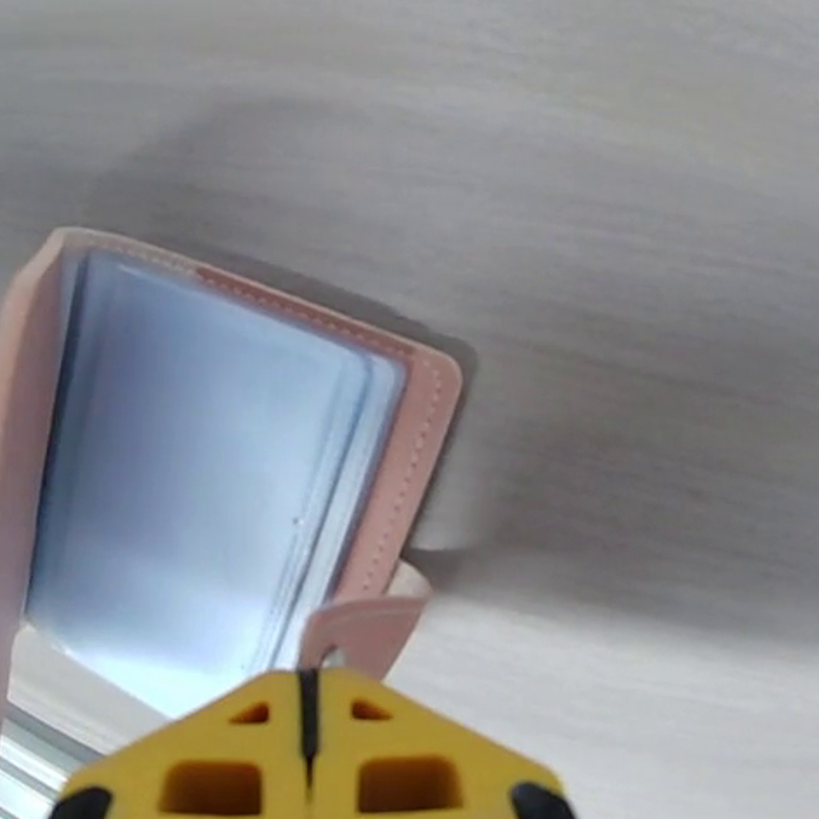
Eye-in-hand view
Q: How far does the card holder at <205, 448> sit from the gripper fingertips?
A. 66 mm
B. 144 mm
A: A.
